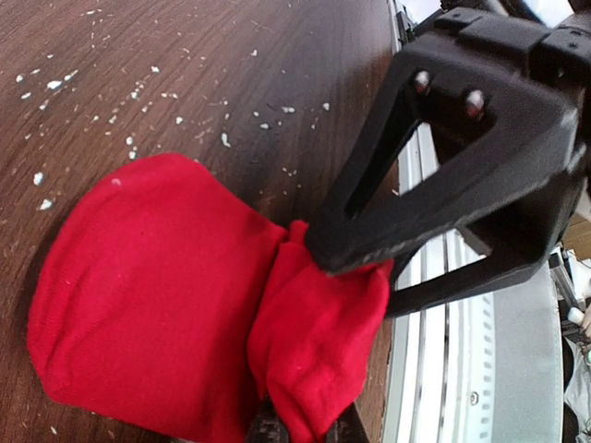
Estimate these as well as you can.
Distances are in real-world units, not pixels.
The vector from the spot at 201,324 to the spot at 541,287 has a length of 51 centimeters.
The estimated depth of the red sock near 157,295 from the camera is 8 centimeters.
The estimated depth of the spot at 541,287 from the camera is 39 centimeters.
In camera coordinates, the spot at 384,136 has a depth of 9 centimeters.
